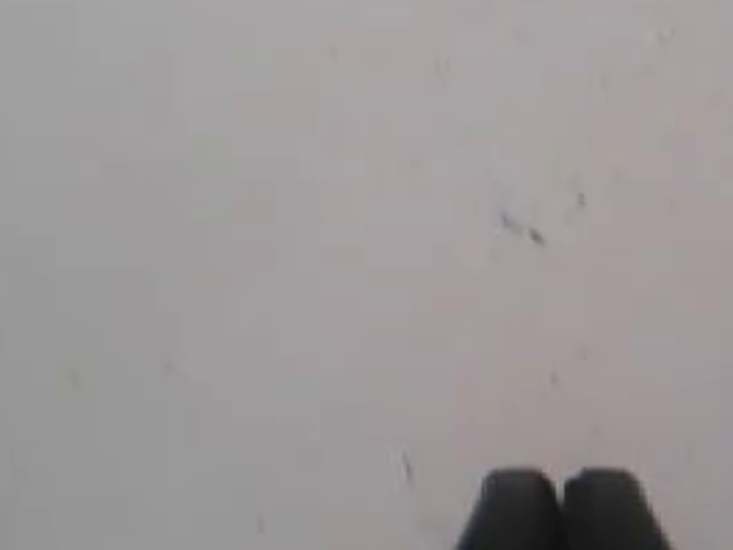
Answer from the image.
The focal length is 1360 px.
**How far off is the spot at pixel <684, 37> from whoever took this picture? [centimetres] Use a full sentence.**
Seen from the camera, the spot at pixel <684, 37> lies at a depth of 36.8 cm.

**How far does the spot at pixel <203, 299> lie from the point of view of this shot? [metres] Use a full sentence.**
The range from the camera to the spot at pixel <203, 299> is 0.325 m.

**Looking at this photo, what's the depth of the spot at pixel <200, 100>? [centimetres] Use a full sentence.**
In camera coordinates, the spot at pixel <200, 100> has a depth of 37.6 cm.

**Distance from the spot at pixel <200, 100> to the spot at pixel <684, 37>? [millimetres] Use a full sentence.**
The spot at pixel <200, 100> lies at a distance from the spot at pixel <684, 37> of about 134 mm.

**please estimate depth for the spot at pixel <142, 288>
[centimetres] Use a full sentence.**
Along the camera's viewing axis, the spot at pixel <142, 288> is 32.9 cm out.

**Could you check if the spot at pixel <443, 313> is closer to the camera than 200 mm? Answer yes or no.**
no

